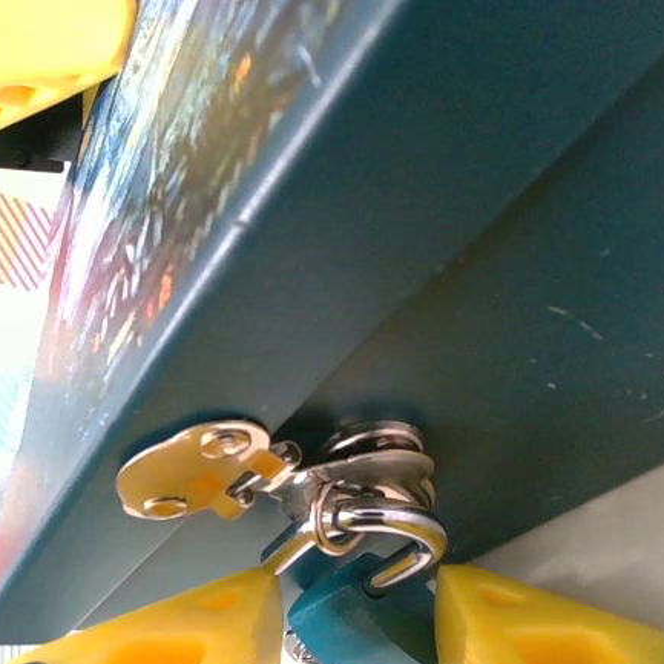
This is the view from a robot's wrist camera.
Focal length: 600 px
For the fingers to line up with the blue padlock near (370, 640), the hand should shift 0.002 m to the right.
